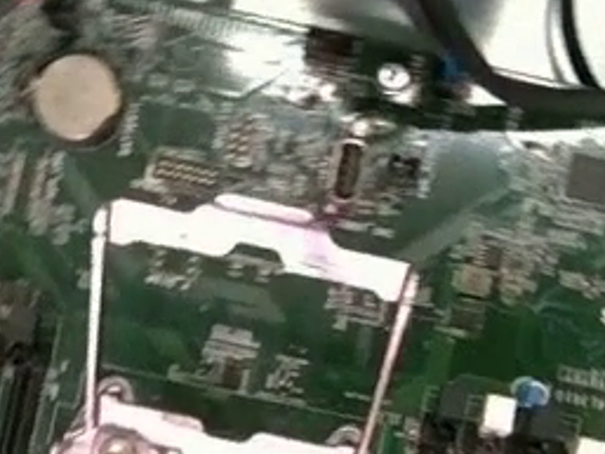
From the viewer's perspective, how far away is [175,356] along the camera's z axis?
217 mm

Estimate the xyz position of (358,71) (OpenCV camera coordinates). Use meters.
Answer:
(0.014, -0.037, 0.229)

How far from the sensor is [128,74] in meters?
0.227

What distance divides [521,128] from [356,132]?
0.139 feet

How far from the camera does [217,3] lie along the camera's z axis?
24.6 cm

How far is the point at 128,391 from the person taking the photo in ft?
0.707

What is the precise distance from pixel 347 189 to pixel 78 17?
0.078m

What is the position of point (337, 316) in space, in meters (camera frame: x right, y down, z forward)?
(0.008, 0.021, 0.219)

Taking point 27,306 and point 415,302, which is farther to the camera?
point 415,302

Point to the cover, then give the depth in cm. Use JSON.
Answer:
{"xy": [250, 231], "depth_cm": 22.0}

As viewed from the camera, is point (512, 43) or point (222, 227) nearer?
point (222, 227)

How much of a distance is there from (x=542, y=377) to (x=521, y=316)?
0.60 inches

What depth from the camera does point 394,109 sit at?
0.227 m

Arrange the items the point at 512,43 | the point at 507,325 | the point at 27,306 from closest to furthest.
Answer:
the point at 27,306, the point at 507,325, the point at 512,43

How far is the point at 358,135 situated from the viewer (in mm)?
215

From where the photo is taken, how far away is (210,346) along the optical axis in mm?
218

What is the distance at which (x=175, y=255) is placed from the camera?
8.69 inches
